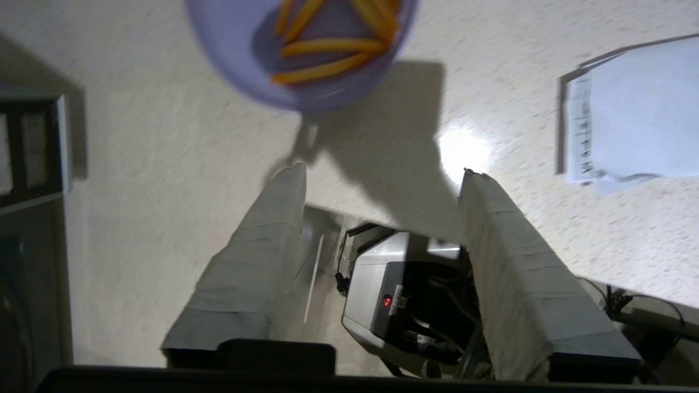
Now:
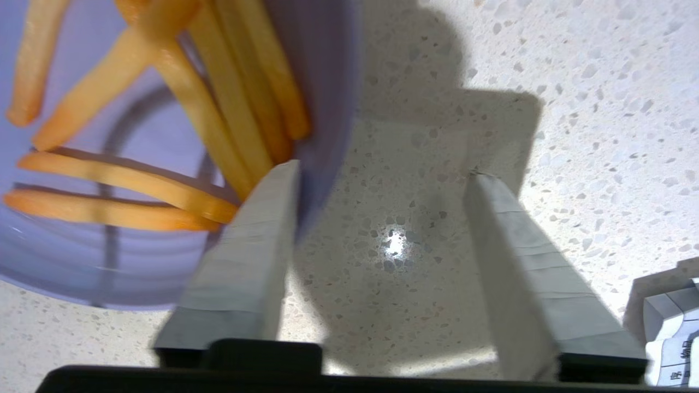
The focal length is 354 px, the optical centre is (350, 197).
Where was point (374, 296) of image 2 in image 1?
[420, 98]
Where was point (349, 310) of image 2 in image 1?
[405, 109]
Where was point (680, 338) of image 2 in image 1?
[577, 100]
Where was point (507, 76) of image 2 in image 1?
out of view
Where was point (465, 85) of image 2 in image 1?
out of view
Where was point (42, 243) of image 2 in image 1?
[254, 60]
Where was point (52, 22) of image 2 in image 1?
out of view
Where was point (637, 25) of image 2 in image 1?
out of view
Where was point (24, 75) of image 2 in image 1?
out of view
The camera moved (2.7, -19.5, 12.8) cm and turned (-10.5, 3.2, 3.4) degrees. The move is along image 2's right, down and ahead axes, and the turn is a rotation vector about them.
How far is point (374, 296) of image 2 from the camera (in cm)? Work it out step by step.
Same point in image 1: (420, 98)
Lens distortion: small
Without the rotation = (420, 98) rotated by (10.5, -3.2, -3.4) degrees = (396, 21)
Parallax in y = 21 - 296 = -275 px
Pixels from centre = 21 - 197 = -176 px
Depth = (focal length · move down - pixels from centre · move ahead) / parallax = (354 · (-19.5) - (-176) · 12.8) / (-275) = (-6903 - (-2252.8)) / (-275) = -4650.2 / (-275) = 16.9 cm
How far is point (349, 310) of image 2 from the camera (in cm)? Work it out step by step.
Same point in image 1: (405, 109)
Lens distortion: small
Without the rotation = (405, 109) rotated by (10.5, -3.2, -3.4) degrees = (380, 34)
Parallax in y = 34 - 310 = -276 px
Pixels from centre = 34 - 197 = -163 px
Depth = (focal length · move down - pixels from centre · move ahead) / parallax = (354 · (-19.5) - (-163) · 12.8) / (-276) = (-6903 - (-2086.4)) / (-276) = -4816.6 / (-276) = 17.5 cm
